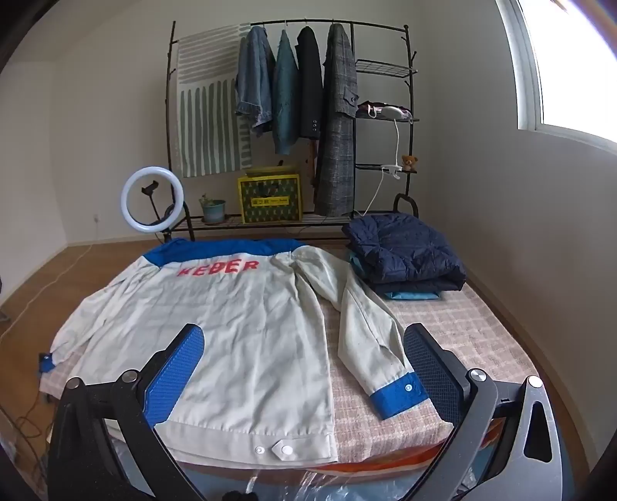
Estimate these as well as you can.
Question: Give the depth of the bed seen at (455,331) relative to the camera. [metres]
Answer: 0.417

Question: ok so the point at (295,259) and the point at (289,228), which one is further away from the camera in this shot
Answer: point at (289,228)

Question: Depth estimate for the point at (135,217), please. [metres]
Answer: 1.666

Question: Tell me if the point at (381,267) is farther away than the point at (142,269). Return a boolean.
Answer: False

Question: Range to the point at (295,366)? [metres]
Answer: 0.362

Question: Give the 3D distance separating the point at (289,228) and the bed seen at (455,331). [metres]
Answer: 1.011

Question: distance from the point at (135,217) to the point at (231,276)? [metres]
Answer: 1.694

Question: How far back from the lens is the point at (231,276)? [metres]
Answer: 0.619

